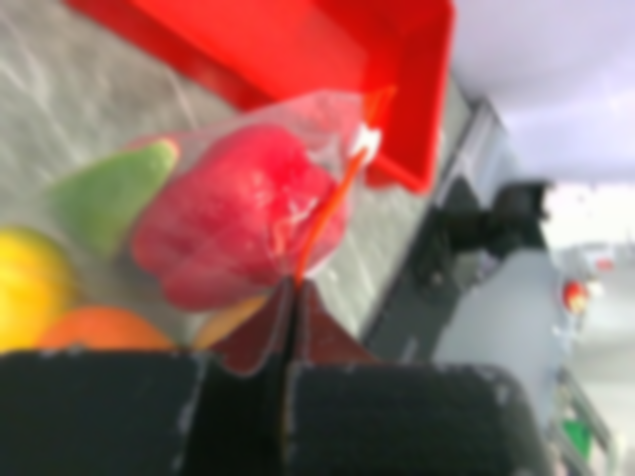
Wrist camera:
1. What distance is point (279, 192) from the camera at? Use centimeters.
16.1
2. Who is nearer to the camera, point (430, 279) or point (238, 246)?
point (238, 246)
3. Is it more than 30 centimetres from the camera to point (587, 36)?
Yes
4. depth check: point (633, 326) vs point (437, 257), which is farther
point (633, 326)
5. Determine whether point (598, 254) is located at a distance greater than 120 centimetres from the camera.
No
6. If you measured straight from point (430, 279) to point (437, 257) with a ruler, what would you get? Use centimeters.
3.5
